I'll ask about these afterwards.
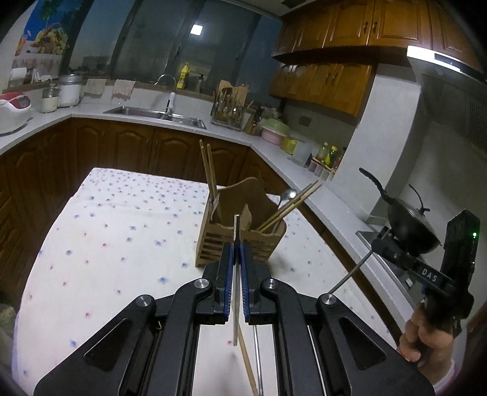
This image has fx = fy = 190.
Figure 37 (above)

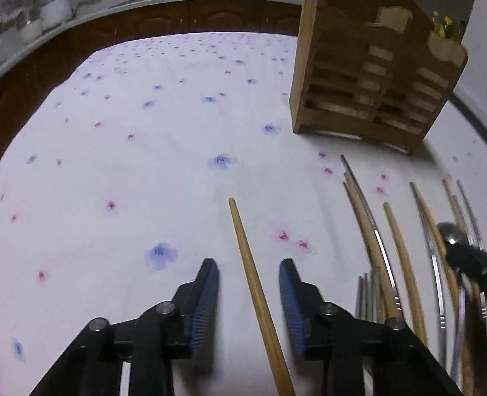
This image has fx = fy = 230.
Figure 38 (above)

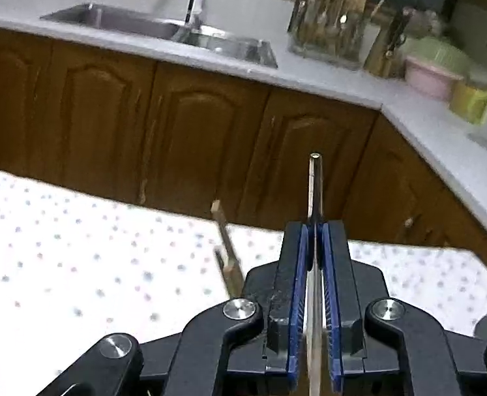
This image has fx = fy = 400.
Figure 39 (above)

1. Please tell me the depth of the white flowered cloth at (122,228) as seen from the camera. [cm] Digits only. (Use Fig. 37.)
36.3
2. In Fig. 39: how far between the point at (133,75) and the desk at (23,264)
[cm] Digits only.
87.0
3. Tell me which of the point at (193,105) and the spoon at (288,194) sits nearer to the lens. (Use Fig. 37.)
spoon at (288,194)
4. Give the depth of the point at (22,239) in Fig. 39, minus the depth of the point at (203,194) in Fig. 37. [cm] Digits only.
-17.9
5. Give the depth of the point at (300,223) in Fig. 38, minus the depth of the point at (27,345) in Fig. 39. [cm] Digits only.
-17.7
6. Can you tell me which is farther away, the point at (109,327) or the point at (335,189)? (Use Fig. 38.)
point at (335,189)
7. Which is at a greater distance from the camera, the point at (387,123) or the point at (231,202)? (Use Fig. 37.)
point at (387,123)
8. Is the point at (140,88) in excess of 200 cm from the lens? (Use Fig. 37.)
no
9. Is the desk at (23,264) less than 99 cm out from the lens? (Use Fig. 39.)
yes
